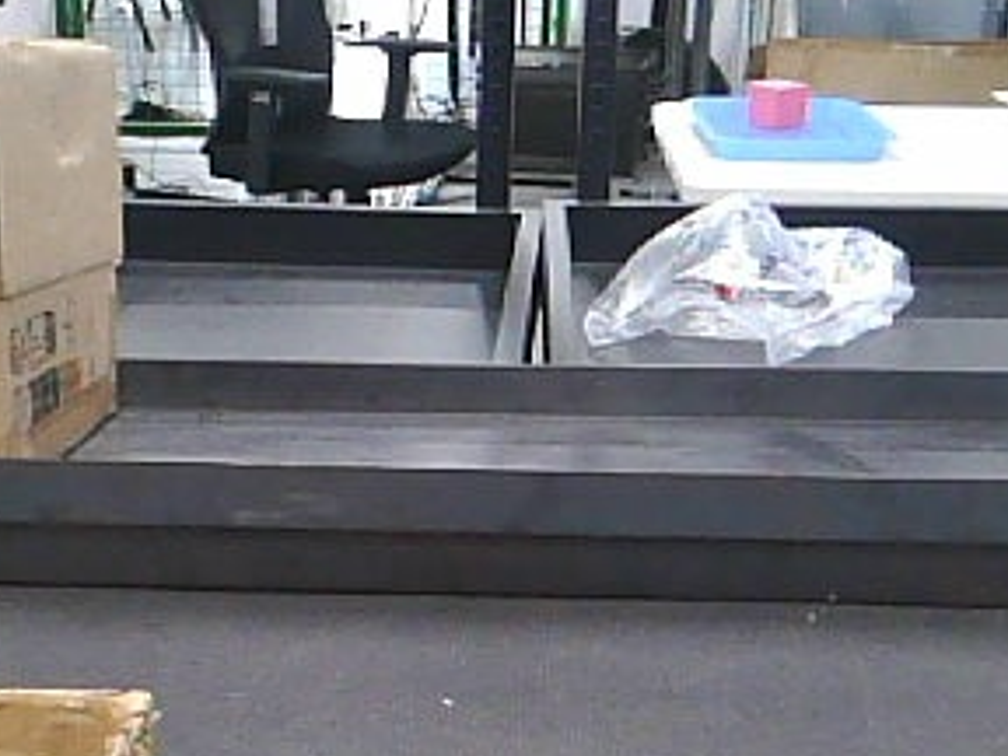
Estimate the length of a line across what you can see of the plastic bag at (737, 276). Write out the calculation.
True size ≈ 26.2 cm
Opposite edges: (629, 265), (911, 294)
Size in pixels = √((911 - 629)² + (294 - 265)²) = 283 px
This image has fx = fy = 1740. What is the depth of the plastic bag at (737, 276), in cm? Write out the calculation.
Distance = focal length · true size / size in pixels = 1740 · 26.2 / 283 = 161.1 cm
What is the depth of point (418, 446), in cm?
107.0
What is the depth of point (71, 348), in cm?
103.7
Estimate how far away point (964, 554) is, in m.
0.93
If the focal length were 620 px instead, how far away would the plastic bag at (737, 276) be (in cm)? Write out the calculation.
Distance = focal length · true size / size in pixels = 620 · 26.2 / 283 = 57.4 cm
